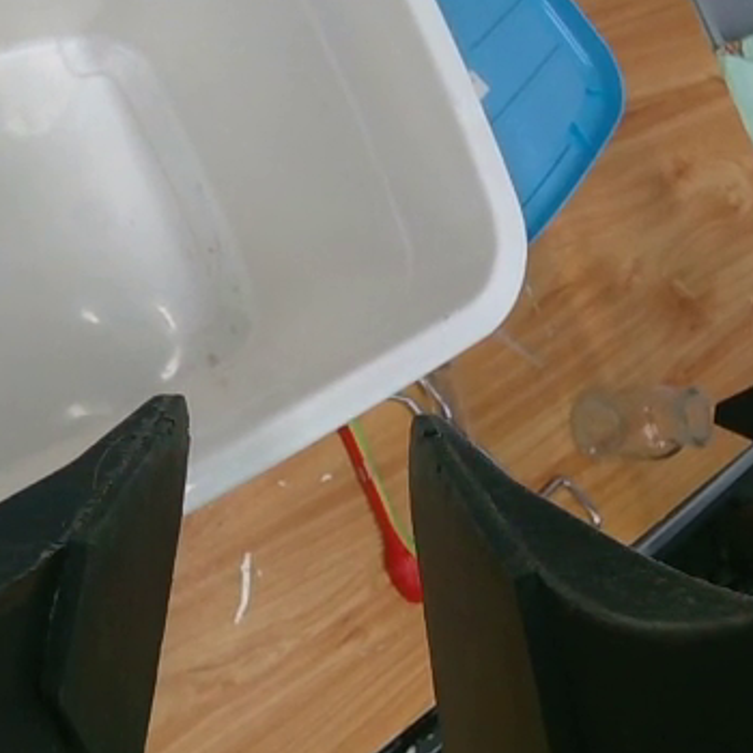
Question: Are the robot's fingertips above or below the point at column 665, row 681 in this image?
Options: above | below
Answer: above

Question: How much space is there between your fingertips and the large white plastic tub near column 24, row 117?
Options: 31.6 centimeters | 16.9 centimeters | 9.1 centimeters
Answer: 31.6 centimeters

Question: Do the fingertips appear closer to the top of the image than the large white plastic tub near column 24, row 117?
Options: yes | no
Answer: no

